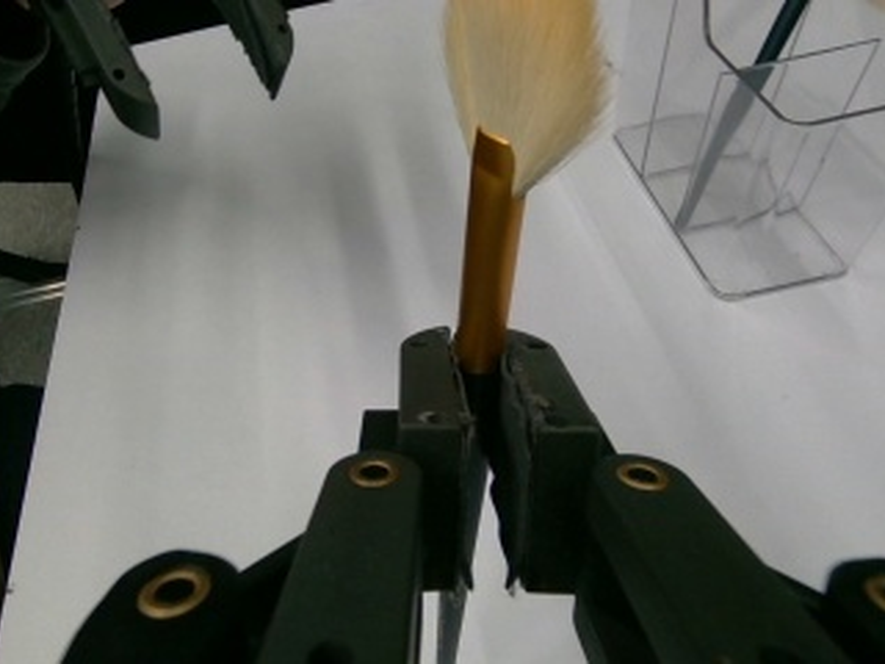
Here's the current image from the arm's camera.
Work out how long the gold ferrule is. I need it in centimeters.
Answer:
3.6 cm
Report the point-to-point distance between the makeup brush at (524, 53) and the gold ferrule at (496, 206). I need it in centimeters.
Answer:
2.0 cm
